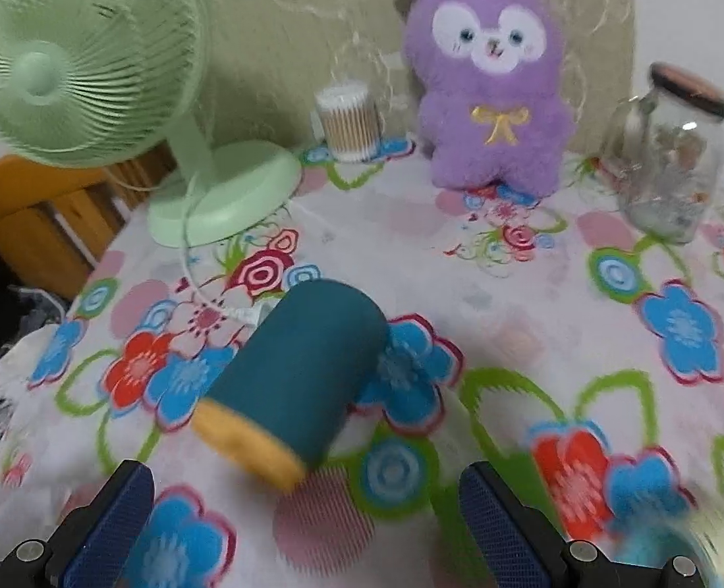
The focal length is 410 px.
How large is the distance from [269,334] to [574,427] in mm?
175

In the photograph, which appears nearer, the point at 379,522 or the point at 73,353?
the point at 379,522

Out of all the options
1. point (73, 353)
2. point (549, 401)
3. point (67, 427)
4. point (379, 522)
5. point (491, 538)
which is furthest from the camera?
point (73, 353)

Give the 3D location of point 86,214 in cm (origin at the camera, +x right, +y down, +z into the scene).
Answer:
(-42.2, -14.2, 52.4)

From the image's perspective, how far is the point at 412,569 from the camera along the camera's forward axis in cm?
15.9

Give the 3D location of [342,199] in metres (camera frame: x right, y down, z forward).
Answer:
(-0.016, -0.087, 0.364)

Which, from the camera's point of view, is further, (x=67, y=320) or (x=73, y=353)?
(x=67, y=320)

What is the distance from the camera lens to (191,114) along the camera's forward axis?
12.72 inches

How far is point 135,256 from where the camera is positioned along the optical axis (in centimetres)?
36.2

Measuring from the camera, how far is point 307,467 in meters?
0.17

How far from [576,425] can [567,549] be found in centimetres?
15.1

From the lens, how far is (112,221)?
0.55m

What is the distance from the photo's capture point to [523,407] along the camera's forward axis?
0.687 feet

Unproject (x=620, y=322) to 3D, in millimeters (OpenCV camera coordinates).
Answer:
(179, 12, 238)

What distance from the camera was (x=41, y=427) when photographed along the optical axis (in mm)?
237

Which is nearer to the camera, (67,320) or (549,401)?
(549,401)

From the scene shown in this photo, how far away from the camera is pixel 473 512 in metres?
0.10

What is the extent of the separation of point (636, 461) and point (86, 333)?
425 mm

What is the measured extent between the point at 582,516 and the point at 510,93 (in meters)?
0.29

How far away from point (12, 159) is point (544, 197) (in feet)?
2.36

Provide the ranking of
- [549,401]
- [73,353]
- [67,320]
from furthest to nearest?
[67,320]
[73,353]
[549,401]

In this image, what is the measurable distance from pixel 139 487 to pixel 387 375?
164 mm

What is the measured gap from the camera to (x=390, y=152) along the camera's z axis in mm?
412
